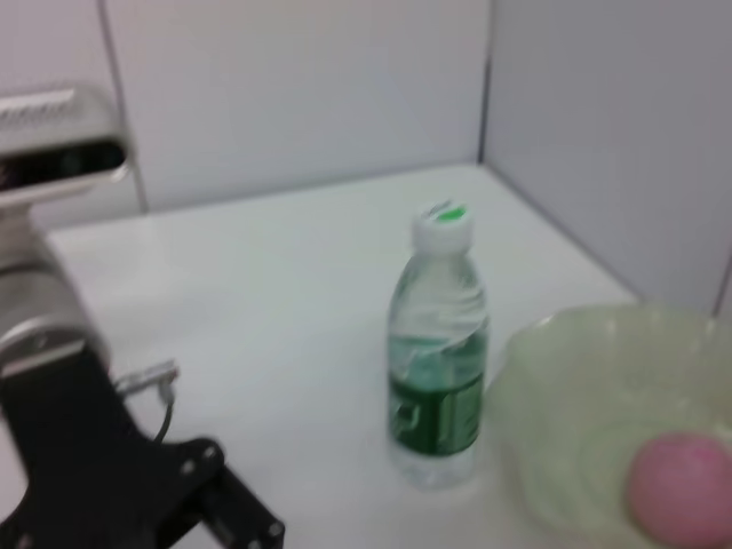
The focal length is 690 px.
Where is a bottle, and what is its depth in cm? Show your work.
Pixel: (438, 311)
Opposite edges: (388, 341), (486, 347)
Size in pixels = sqrt((486 - 388)^2 + (347 - 341)^2) = 98 px
True size ≈ 5.5 cm
Depth = focal length * true size / size in pixels = 690 * 5.5 / 98 = 38.7 cm
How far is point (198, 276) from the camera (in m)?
0.654
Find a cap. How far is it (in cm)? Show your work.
Pixel: (440, 225)
Opposite edges: (412, 227), (471, 227)
Size in pixels = 471 - 412 = 59 px
True size ≈ 3.0 cm
Depth = focal length * true size / size in pixels = 690 * 3.0 / 59 = 35.1 cm
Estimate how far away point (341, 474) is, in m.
0.449
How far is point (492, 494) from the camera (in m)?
0.433
